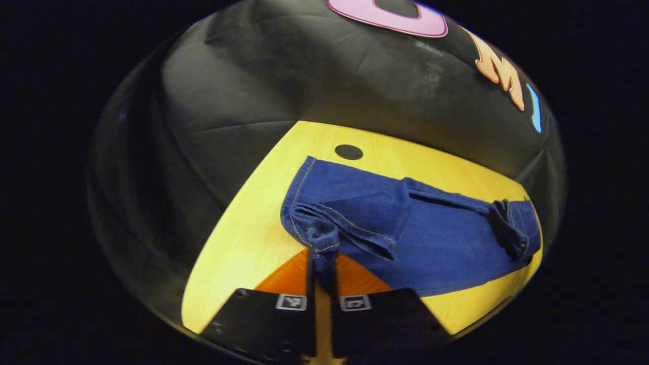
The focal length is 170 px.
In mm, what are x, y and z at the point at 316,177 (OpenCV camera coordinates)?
(-11, -13, 224)

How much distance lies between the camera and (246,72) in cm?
26.5

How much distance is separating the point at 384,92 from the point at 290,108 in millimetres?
230

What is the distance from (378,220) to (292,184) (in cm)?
11.8

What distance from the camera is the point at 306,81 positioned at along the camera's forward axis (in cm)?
29.8

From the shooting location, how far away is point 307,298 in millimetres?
63

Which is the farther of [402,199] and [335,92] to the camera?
[335,92]

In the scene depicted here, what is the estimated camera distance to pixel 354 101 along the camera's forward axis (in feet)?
1.083

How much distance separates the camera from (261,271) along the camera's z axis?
12.6cm

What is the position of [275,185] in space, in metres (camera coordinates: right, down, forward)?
(-0.068, 0.000, 0.219)

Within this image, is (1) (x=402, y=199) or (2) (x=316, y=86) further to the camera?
(2) (x=316, y=86)

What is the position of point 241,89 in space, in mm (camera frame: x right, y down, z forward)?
(-205, -270, 295)

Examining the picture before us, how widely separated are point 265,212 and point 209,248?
86mm

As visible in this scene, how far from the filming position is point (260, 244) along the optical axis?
0.149 metres

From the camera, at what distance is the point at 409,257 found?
5.40 inches

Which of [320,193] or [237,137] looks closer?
[320,193]

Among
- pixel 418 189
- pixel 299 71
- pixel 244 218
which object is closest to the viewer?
pixel 244 218

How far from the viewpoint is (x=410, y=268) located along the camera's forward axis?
4.96 inches

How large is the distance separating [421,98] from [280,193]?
1.257ft

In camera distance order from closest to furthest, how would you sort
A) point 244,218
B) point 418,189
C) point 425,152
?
point 244,218, point 418,189, point 425,152

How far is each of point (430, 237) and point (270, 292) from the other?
0.182 metres

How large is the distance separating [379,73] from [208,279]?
477 millimetres

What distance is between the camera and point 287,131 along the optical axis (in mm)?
404
